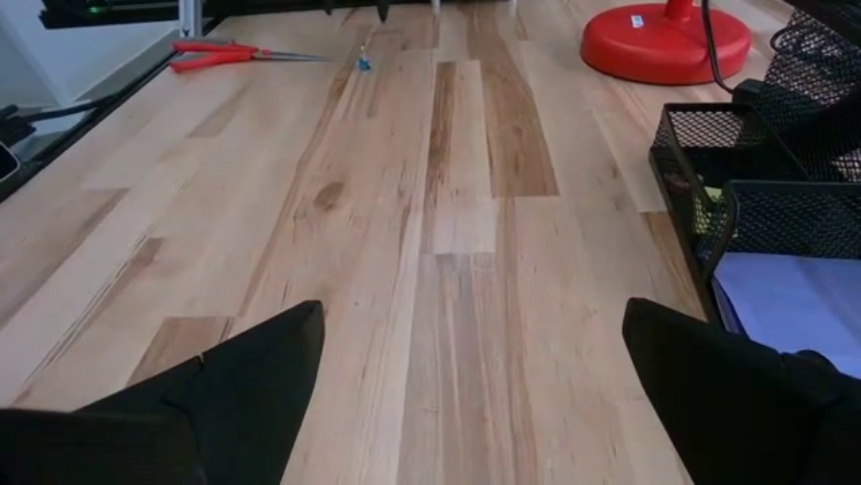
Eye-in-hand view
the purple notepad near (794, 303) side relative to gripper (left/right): right
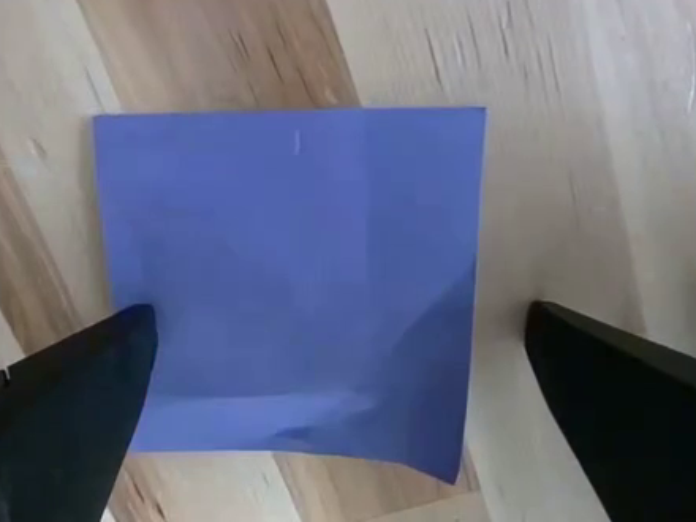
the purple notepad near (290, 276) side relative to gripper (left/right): left
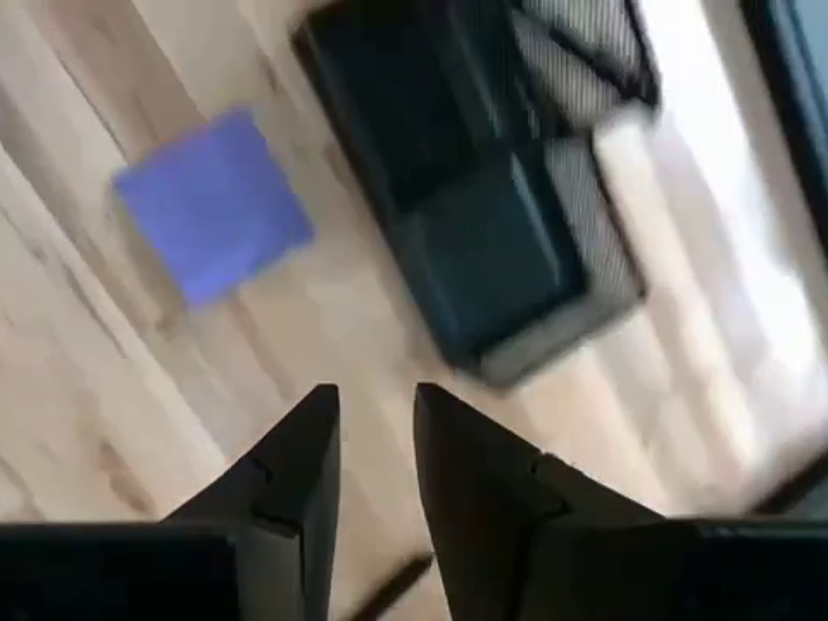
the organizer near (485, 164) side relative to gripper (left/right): right
